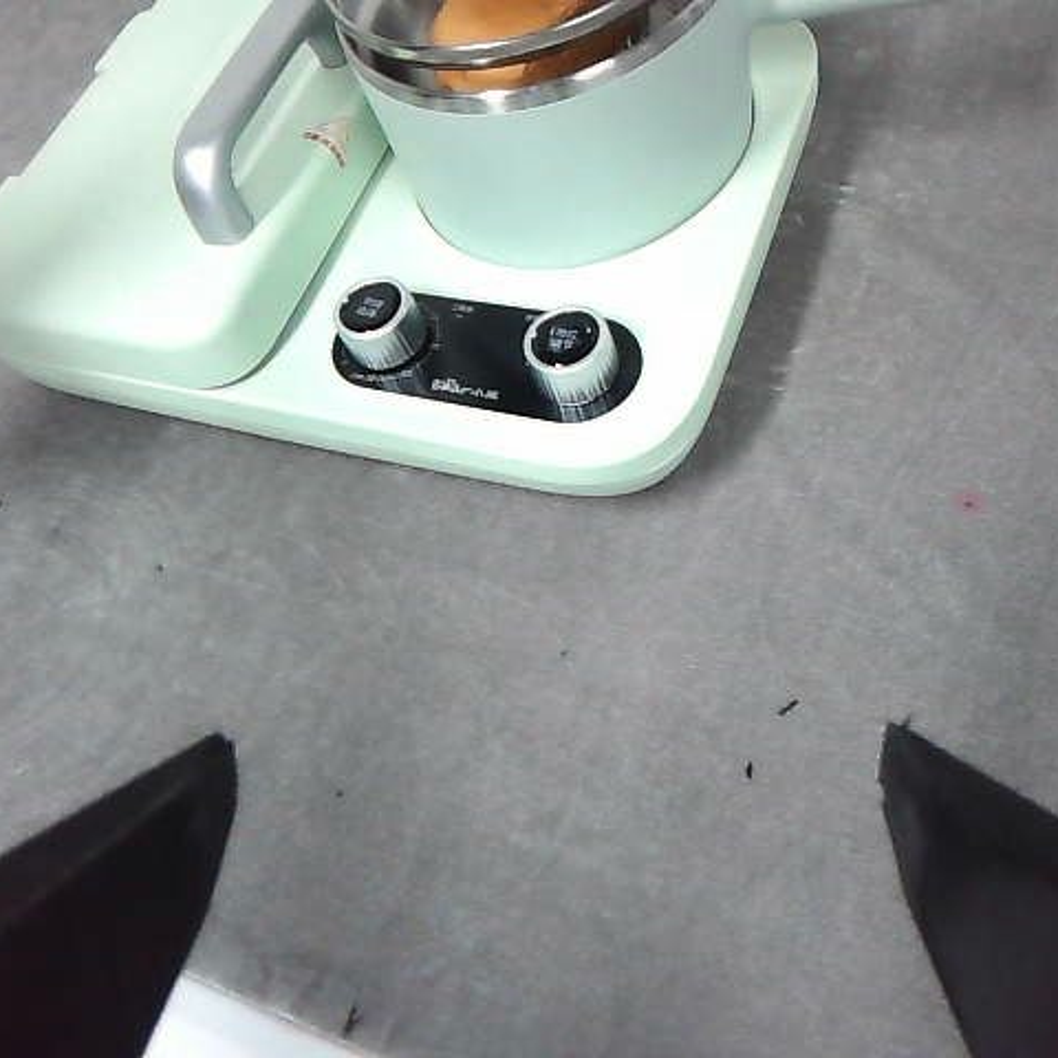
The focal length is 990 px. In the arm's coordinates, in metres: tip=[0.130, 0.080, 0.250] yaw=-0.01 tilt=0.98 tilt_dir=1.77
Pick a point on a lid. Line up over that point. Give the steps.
Lid: pixel (155, 247)
Going straight down, the gripper lands at: (775, 1013)
Offset right in the picture ~ -0.216 m
Offset up in the picture ~ 0.286 m
Picture right, in the arm's axes = (cos(yaw), sin(yaw)) = (cos(-0.01), sin(-0.01)) = (1.000, -0.010)
Picture up, in the arm's axes = (-sin(yaw), cos(yaw)) = (0.010, 1.000)
Move = offset right * picture right + offset up * picture up = -0.216 * (1.000, -0.010) + 0.286 * (0.010, 1.000) = (-0.213, 0.288) m
Target = tip + move = (0.130, 0.080) + (-0.213, 0.288) = (-0.083, 0.368) m
Distance to move = sqrt((-0.213)**2 + 0.288**2) = 0.358 m
Lined up already (within 0.02 m)? 0.358 >= 0.02, so no
